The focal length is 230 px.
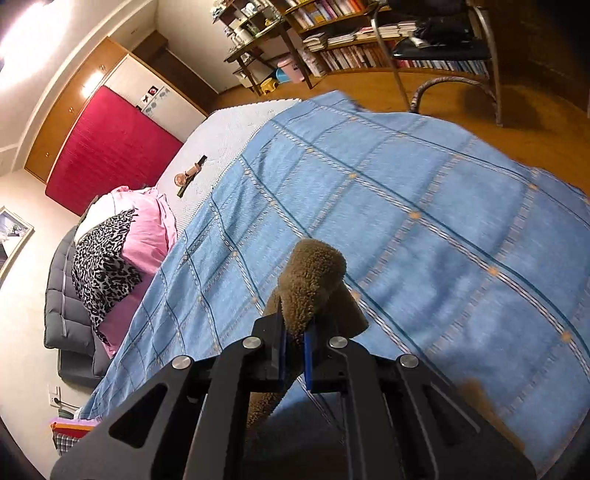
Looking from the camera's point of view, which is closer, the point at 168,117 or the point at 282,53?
the point at 282,53

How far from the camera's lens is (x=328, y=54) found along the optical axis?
162.4cm

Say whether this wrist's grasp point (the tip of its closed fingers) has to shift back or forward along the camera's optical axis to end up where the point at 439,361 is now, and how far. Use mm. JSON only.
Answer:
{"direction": "forward", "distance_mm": 45}

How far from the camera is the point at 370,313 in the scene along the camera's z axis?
0.256 metres

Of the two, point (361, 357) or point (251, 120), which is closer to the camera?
point (361, 357)

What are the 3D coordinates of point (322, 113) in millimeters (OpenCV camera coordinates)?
(71, -311, 482)

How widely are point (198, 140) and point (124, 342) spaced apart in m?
1.820

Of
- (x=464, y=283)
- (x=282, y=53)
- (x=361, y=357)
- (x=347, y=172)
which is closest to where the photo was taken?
(x=361, y=357)

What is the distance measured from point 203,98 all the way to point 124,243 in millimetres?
5116

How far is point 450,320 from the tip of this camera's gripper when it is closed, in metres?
0.184

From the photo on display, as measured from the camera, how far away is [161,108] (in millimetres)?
2642

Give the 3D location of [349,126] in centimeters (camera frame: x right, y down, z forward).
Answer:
(11.4, -23.4, 40.9)

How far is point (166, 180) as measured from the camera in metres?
1.921

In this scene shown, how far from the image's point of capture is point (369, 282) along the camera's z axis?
27.2 centimetres

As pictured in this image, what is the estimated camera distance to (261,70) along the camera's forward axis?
8.268ft

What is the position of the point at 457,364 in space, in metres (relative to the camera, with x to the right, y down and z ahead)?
(0.167, 0.124, 0.160)

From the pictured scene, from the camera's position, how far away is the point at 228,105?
3479 mm

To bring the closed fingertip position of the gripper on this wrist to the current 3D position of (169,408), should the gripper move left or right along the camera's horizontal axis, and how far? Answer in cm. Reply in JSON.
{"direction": "left", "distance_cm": 3.5}

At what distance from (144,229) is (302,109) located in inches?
42.29

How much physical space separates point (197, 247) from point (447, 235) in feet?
1.727

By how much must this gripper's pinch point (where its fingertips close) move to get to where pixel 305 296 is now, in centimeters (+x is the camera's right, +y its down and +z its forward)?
(0.4, -1.4, -3.5)

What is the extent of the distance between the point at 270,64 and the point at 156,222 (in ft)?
9.003

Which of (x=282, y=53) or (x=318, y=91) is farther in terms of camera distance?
(x=282, y=53)

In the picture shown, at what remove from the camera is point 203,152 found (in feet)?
4.996

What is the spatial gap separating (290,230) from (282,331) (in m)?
0.310

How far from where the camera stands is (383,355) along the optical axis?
22.2cm

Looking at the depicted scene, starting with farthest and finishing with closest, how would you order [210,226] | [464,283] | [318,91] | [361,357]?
1. [318,91]
2. [210,226]
3. [464,283]
4. [361,357]
